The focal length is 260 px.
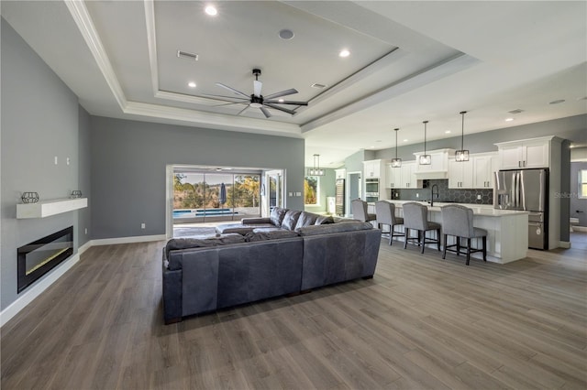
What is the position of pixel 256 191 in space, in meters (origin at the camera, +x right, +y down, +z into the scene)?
(-1.71, -0.15, 11.96)

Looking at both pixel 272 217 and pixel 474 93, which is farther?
pixel 272 217

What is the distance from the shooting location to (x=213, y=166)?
23.0 ft

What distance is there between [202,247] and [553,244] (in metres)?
7.40

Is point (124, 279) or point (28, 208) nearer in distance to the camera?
point (28, 208)

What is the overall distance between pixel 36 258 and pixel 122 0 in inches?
124

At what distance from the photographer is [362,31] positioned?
2797 millimetres

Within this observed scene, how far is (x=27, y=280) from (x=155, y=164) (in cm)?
389

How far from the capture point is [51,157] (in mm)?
3596

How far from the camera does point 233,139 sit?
23.7ft

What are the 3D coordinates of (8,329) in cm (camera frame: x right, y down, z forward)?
(-266, 125, 242)

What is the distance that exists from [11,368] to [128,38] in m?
3.42

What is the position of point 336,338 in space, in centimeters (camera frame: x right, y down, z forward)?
(38, 127, 229)

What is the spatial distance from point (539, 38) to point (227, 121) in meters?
5.73

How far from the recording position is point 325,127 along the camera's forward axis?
677 centimetres

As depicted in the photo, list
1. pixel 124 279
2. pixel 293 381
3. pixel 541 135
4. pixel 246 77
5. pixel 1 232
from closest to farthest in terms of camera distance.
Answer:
1. pixel 293 381
2. pixel 1 232
3. pixel 124 279
4. pixel 246 77
5. pixel 541 135

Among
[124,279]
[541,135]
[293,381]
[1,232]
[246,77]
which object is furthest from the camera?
[541,135]

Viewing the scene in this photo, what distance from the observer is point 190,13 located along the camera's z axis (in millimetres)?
2826

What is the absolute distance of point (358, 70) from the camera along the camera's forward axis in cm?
420

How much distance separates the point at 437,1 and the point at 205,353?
3525 millimetres

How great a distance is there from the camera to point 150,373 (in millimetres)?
1842

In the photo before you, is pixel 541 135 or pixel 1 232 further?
pixel 541 135

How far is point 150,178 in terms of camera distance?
251 inches
